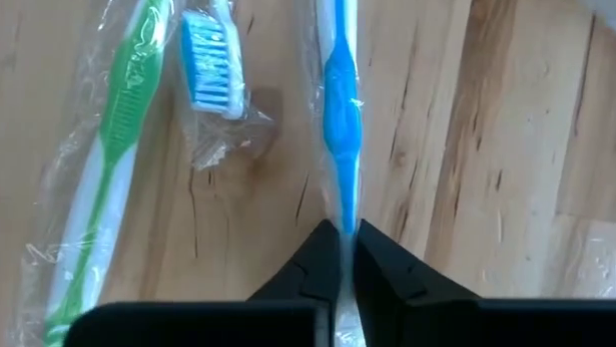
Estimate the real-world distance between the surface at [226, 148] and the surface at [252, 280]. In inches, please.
~1.8 inches
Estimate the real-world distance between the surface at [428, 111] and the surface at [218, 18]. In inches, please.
~2.9 inches
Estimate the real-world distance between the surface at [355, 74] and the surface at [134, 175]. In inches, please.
~3.1 inches
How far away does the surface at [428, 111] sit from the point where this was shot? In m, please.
~0.111 metres
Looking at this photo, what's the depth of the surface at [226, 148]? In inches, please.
~4.2 inches
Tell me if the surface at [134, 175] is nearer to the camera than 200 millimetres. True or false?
true
